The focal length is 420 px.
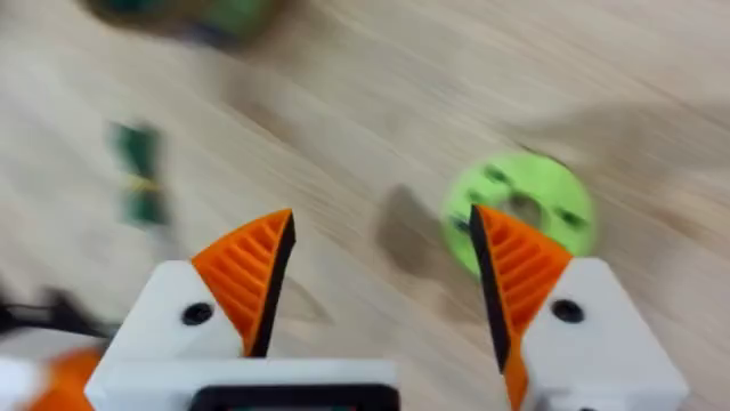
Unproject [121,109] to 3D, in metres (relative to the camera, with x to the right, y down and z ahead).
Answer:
(-0.246, -0.089, 0.411)

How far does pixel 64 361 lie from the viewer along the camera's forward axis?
0.644 ft

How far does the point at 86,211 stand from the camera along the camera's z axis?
0.438 m

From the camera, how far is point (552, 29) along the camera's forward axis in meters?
0.267

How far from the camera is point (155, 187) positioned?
40.0 cm

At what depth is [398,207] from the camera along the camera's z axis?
1.028 ft

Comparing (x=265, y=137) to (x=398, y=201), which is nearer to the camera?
(x=398, y=201)

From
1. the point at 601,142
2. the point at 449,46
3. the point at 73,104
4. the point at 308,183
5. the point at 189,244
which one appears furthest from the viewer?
the point at 73,104

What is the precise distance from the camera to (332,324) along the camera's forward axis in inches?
13.40

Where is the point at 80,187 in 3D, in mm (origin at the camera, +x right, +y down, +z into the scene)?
(-306, -12, 439)

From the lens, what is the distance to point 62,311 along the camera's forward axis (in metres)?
0.449

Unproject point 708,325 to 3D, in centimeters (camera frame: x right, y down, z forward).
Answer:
(20.4, 7.7, 25.1)

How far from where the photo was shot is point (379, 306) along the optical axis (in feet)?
1.066

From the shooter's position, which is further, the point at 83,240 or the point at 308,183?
the point at 83,240

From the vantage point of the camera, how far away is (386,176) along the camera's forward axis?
315 millimetres

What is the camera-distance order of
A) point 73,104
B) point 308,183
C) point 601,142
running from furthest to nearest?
point 73,104 > point 308,183 > point 601,142

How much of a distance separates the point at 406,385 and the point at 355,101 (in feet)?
0.733

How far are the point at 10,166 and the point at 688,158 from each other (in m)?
0.648

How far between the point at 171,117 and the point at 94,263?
18.5 centimetres

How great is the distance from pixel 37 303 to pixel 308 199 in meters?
0.375

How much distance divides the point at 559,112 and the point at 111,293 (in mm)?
449

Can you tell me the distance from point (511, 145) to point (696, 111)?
103 mm

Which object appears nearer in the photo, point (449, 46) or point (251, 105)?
point (449, 46)
